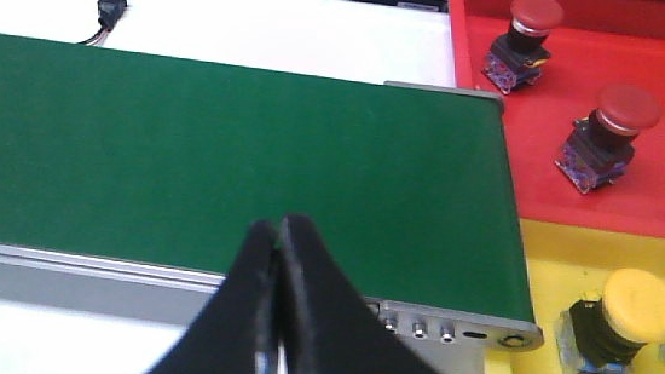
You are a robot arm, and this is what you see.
Test item: indicate whether the red button at pixel x=535, y=10 is located left or right of the gripper.
Right
Is the target, the yellow button at pixel x=634, y=292, left or right of where the fingers are?
Right
how much up/down does the arm need to go, in the gripper's own frame, to face the yellow button at pixel x=634, y=292 straight on
Round it.
5 inches down
Please estimate how far the red button at pixel x=535, y=10 lies ahead of the gripper tips along its pointing axis. Round it.
Around 13 inches
